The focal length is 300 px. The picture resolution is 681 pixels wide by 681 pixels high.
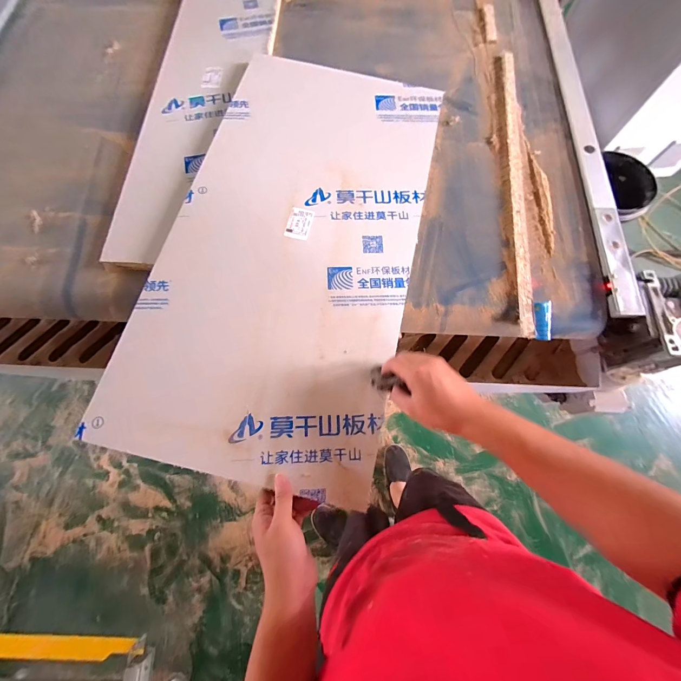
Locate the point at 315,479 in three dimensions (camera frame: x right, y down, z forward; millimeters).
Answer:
(-33, 186, 406)

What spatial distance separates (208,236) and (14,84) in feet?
2.095

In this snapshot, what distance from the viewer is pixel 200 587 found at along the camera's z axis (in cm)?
117.1

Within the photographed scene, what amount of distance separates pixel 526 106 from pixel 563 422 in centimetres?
128.6

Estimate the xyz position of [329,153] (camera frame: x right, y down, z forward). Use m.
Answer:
(-0.020, -0.344, 0.558)

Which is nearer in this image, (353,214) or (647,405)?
(353,214)

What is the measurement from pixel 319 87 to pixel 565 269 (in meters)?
0.580

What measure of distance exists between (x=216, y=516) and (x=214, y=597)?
0.287 m

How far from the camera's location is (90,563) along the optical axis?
1.187 meters

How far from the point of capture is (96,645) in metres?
0.837

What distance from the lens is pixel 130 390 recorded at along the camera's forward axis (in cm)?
42.3

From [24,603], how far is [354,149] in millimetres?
1922

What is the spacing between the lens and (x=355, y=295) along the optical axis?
1.586ft

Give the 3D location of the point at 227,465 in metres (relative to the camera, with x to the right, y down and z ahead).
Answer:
(-0.150, 0.167, 0.404)

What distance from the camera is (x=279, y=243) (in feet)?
1.655

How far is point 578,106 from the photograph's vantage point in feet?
1.999

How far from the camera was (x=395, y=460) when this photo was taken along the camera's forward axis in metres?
1.269

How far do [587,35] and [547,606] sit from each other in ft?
8.040

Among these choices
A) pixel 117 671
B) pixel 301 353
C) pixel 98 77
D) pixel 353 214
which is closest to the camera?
pixel 301 353

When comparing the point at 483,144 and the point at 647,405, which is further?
the point at 647,405

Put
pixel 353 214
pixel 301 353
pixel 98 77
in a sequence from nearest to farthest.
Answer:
pixel 301 353 → pixel 353 214 → pixel 98 77

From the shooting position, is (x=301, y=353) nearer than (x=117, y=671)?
Yes

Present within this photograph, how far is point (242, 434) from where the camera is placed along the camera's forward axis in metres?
0.419
